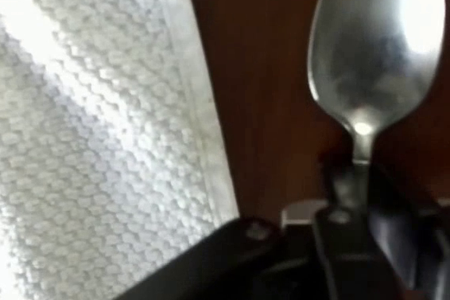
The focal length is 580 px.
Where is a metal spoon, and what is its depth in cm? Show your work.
Position in the image: (378, 19)
Opposite edges: (309, 49), (433, 78)
Size in pixels = √((433 - 309)² + (78 - 49)²) = 127 px
True size ≈ 3.4 cm
Distance = focal length · true size / size in pixels = 580 · 3.4 / 127 = 15.5 cm
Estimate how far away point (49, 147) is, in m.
0.17
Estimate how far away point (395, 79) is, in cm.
15.7
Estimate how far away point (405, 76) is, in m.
0.16
